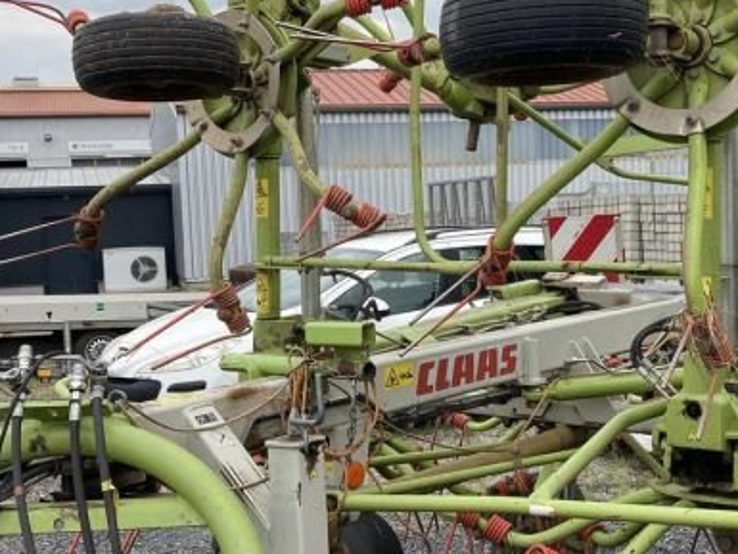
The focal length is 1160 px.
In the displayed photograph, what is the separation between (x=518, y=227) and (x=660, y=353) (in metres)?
0.63

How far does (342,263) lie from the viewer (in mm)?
3789

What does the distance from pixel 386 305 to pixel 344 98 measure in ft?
34.0

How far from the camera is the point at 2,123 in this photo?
109 feet

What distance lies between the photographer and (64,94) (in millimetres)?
35233

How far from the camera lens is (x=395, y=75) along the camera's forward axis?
402 centimetres

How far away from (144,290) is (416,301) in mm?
7174

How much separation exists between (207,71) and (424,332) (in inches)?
37.1

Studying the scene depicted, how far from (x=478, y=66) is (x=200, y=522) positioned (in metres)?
1.14

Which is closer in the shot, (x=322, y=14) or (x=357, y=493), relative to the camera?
(x=357, y=493)

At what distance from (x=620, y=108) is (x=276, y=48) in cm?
123

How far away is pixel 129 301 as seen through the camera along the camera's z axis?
11.1m

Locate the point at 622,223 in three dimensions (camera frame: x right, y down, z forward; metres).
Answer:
(1.28, -0.27, 5.79)

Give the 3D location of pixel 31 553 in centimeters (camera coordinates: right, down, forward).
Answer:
(-57, 47, 201)

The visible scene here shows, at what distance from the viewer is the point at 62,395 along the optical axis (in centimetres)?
226

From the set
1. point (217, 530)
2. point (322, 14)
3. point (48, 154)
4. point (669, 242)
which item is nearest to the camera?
point (217, 530)

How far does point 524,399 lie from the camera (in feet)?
11.8

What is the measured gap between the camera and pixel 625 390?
137 inches

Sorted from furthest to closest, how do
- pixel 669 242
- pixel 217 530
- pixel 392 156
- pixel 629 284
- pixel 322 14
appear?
1. pixel 392 156
2. pixel 669 242
3. pixel 629 284
4. pixel 322 14
5. pixel 217 530

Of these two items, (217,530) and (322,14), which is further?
(322,14)

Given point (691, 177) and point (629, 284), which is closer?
point (691, 177)

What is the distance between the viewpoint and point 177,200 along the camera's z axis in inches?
623

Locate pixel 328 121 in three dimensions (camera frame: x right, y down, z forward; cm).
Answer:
(-56, -220, 1660)
